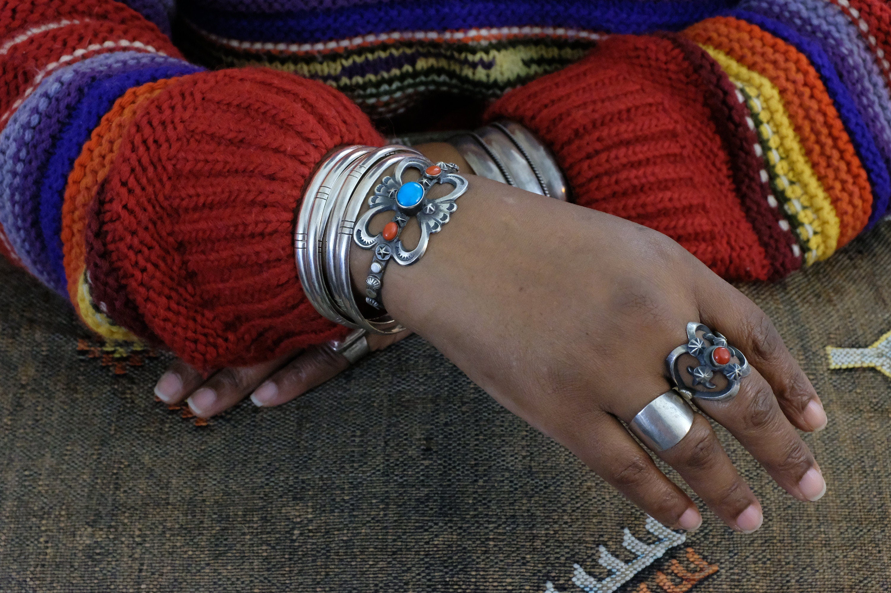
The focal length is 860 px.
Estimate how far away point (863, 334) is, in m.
0.442
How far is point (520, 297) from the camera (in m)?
0.309
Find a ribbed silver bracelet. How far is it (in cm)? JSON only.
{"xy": [512, 158], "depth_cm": 41.5}
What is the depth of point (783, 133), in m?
0.412
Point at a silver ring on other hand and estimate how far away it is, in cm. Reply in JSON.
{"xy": [707, 365], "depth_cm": 29.8}
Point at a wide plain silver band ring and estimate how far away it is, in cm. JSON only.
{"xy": [663, 422], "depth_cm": 30.1}
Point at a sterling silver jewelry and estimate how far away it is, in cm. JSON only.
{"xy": [403, 211], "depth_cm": 32.9}
